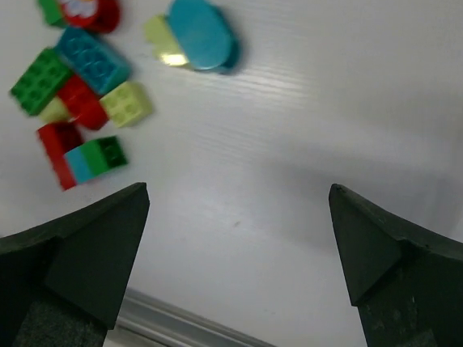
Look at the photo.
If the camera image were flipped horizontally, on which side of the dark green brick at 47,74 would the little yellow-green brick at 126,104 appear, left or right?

Left.

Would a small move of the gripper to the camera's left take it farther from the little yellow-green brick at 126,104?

No.

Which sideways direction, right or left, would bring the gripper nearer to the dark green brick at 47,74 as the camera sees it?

Left.

